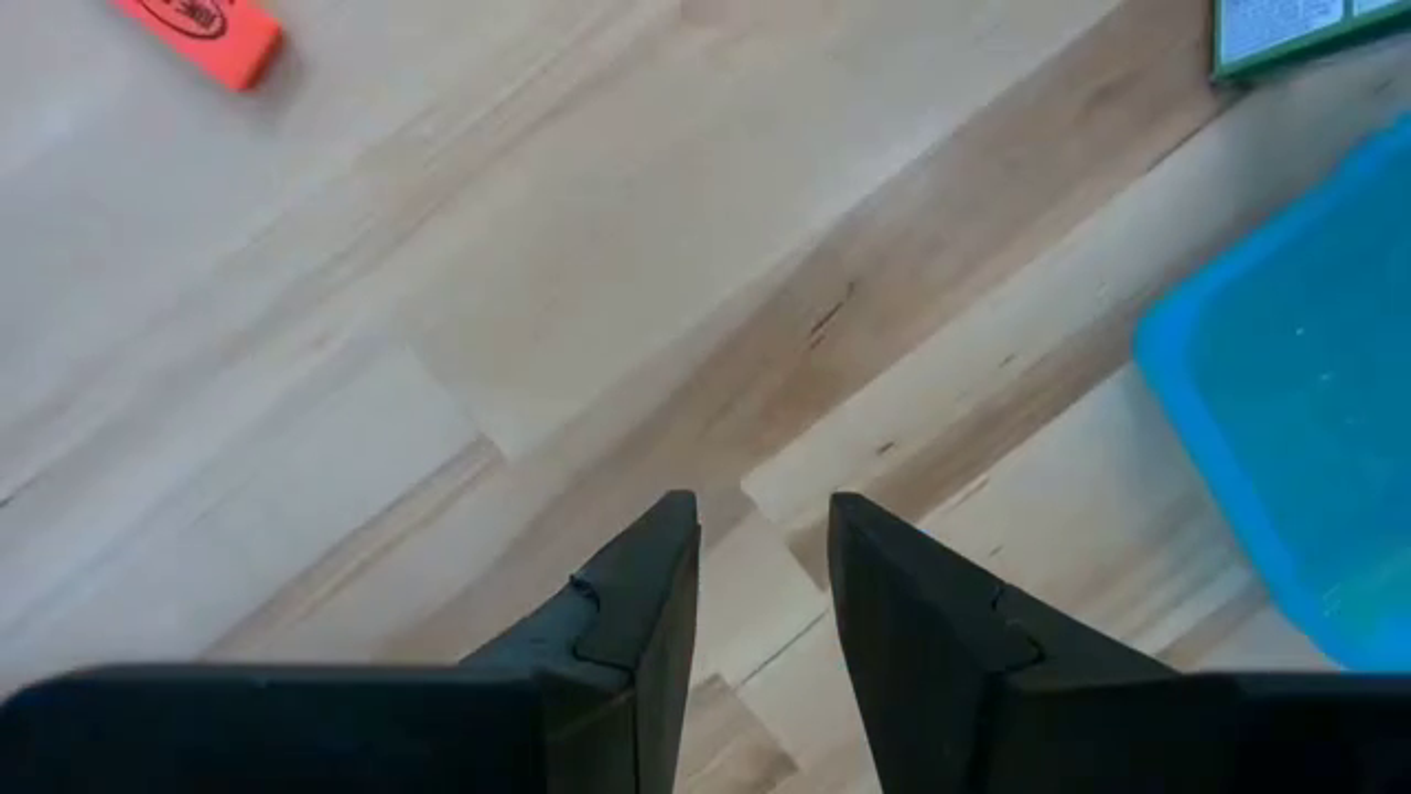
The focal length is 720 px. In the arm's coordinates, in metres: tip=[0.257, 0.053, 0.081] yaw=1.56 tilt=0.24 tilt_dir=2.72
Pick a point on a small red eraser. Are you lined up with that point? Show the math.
Small red eraser: pixel (223, 31)
Going straight down, the gripper lands at: (712, 426)
Error right in the picture ≈ -0.123 m
Error up in the picture ≈ 0.104 m
Picture right, in the arm's axes = (cos(yaw), sin(yaw)) = (cos(1.56), sin(1.56)) = (0.011, 1.000)
Picture up, in the arm's axes = (-sin(yaw), cos(yaw)) = (-1.000, 0.011)
Move = error right · picture right + error up · picture up = -0.123 · (0.011, 1.000) + 0.104 · (-1.000, 0.011) = (-0.105, -0.122) m
Goal = tip + move = (0.257, 0.053) + (-0.105, -0.122) = (0.152, -0.069) m
Length of the move = √((-0.105)² + (-0.122)²) = 0.161 m
Lined up (within 0.02 m)? 0.161 ≥ 0.02, so no
